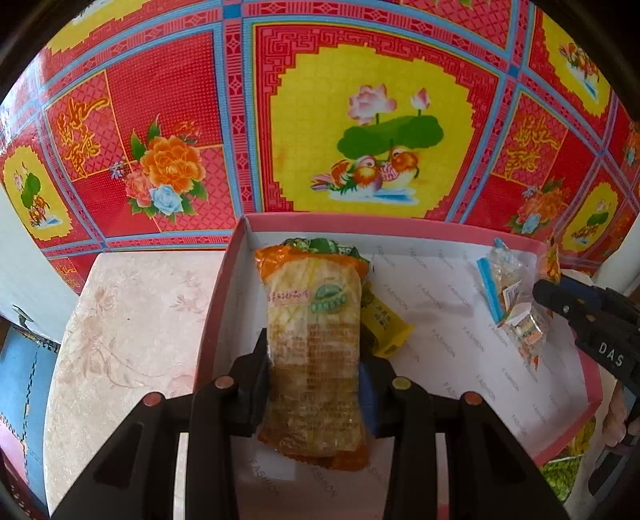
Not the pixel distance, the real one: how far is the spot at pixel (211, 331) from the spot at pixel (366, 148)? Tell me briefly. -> The spot at pixel (211, 331) and the spot at pixel (366, 148) sit about 12.1cm from each other.
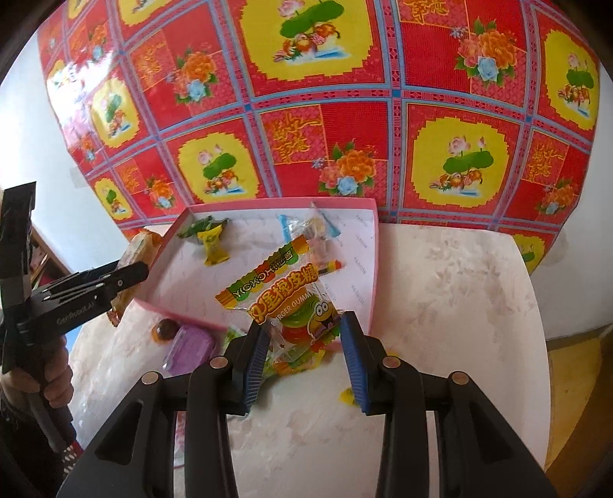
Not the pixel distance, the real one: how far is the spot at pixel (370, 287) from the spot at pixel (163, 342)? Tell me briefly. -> The spot at pixel (370, 287) and the spot at pixel (163, 342) sit about 22.4cm from each other.
